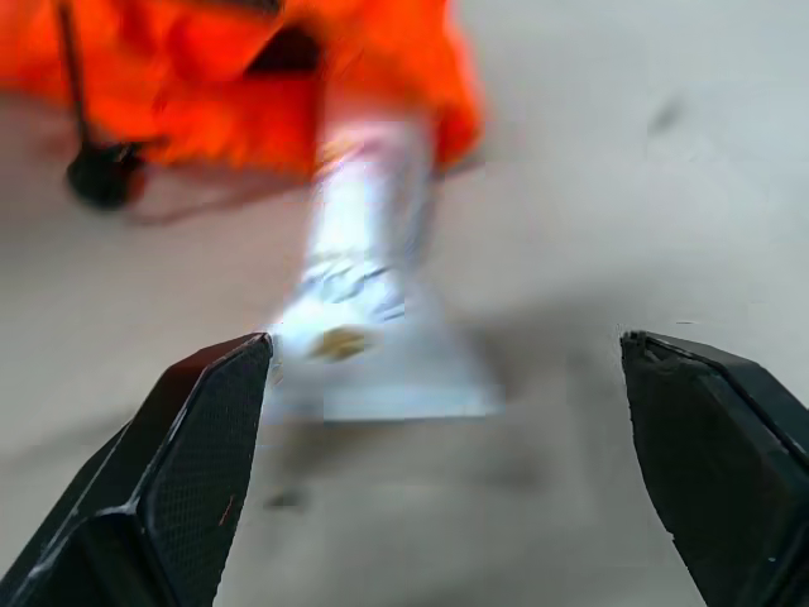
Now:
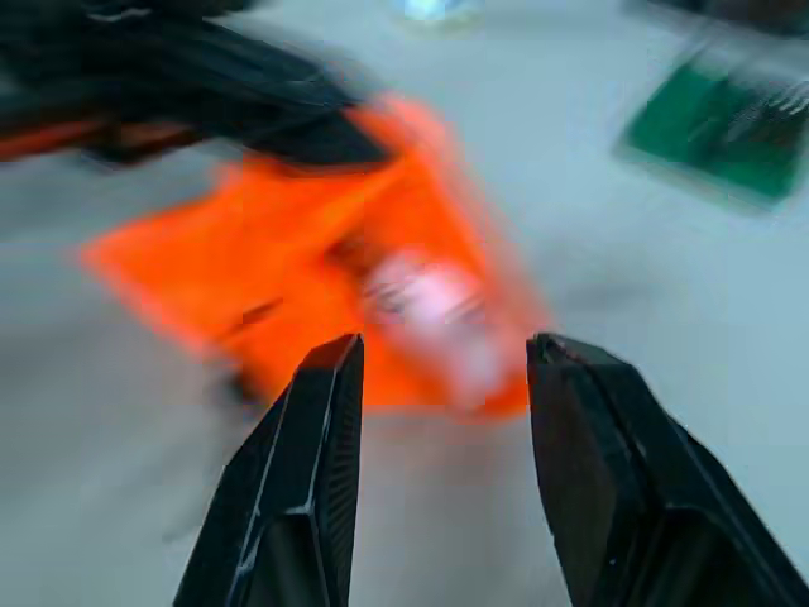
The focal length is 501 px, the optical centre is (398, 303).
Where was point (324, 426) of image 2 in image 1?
on the gripper
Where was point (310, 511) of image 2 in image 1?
on the gripper
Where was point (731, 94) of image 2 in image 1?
out of view
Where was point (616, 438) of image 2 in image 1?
on the gripper
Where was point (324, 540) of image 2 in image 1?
on the gripper
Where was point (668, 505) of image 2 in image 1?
on the gripper
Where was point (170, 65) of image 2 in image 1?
out of view
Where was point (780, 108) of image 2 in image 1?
out of view
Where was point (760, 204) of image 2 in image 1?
out of view
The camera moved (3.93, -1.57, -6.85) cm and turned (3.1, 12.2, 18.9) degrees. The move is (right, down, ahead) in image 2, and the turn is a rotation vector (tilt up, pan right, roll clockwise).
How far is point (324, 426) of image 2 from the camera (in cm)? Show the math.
Match in image 1: it moves with the camera, so can't triangulate
Depth: about 6.8 cm
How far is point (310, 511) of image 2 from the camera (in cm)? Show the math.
Match in image 1: it moves with the camera, so can't triangulate
Depth: about 5.8 cm
